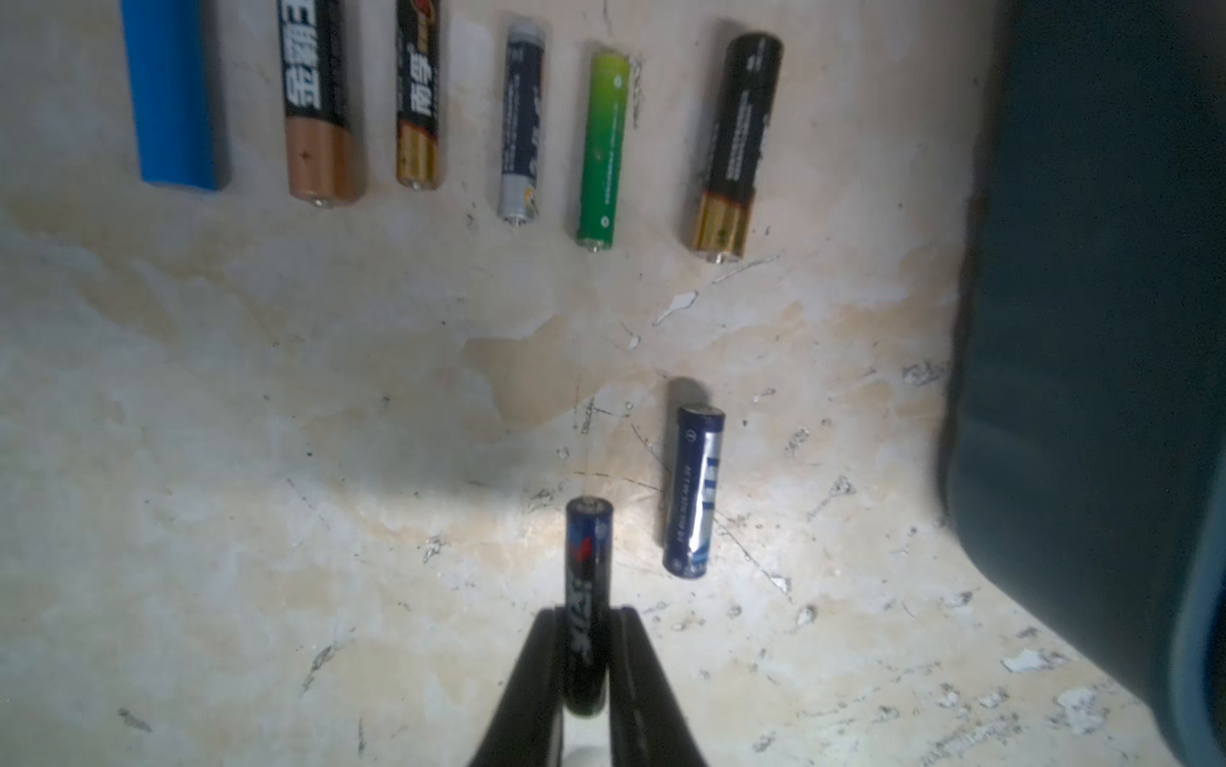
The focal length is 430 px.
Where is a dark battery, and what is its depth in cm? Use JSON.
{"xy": [589, 512], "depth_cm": 7.8}
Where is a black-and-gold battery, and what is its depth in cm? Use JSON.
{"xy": [419, 36], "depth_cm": 10.2}
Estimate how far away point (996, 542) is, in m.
0.116
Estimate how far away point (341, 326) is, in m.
0.122
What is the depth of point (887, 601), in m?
0.146
